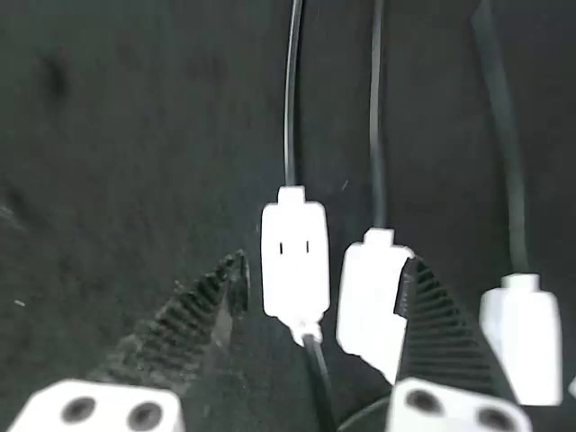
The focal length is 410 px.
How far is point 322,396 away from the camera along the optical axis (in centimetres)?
20.6

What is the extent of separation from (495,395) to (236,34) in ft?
0.601

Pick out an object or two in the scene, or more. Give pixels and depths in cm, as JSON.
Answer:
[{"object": "outer block", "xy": [526, 338], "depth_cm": 17.8}, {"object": "smooth block", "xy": [367, 283], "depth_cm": 18.9}]

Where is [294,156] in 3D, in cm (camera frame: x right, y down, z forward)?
(0.6, -2.7, 20.3)

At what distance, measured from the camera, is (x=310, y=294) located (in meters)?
0.185

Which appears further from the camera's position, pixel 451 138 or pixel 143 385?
pixel 451 138

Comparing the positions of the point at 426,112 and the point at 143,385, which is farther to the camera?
the point at 426,112

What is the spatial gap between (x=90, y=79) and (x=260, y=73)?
84 millimetres

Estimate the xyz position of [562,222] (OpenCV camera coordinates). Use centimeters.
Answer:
(13.7, 0.6, 20.1)

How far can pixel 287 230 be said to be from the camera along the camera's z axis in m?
0.187

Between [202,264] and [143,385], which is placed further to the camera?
[202,264]

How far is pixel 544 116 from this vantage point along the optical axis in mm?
201

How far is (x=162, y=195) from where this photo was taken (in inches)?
8.01

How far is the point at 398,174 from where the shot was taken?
0.202 m

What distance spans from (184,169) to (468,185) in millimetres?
140

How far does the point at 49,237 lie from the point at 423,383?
19.1 cm

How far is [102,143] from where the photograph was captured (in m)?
0.203

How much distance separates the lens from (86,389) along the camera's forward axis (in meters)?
0.077
